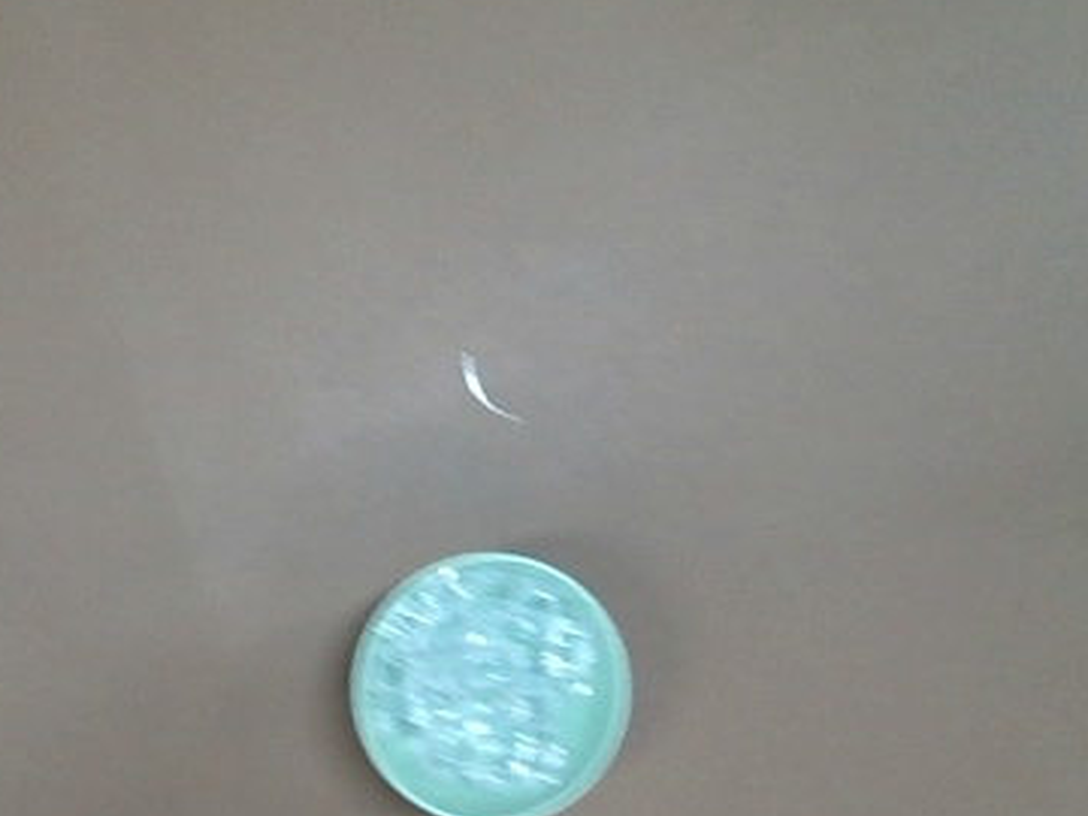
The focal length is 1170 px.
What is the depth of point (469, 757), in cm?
59.5
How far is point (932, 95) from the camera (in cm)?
64.9
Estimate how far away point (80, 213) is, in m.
0.608
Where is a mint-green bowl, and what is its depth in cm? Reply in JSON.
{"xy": [491, 660], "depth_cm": 59.6}
